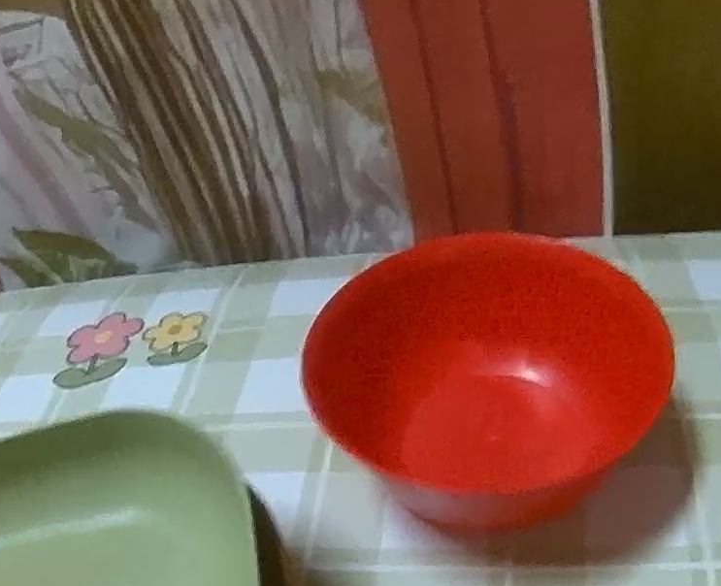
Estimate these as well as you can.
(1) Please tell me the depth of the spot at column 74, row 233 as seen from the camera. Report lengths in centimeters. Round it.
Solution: about 44cm
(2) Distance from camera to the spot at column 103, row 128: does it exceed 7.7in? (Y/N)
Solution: Y
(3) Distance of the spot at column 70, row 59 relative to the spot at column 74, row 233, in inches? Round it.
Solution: about 5in
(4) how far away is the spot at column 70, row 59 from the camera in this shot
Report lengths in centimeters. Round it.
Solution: about 35cm
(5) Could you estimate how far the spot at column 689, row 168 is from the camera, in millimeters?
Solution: about 354mm
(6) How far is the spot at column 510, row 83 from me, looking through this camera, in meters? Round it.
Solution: about 0.34m
